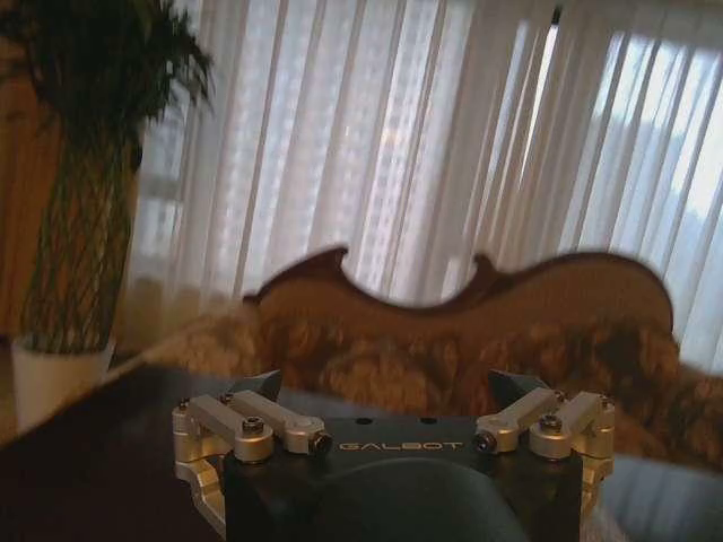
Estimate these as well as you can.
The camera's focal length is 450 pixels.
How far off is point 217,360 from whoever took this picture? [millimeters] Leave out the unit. 1177
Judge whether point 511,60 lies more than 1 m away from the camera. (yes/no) Yes
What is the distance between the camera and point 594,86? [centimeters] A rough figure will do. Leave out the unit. 218
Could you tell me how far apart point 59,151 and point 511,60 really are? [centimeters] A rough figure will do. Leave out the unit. 199
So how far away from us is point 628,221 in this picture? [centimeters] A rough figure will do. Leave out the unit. 226
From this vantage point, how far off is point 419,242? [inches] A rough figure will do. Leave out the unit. 90
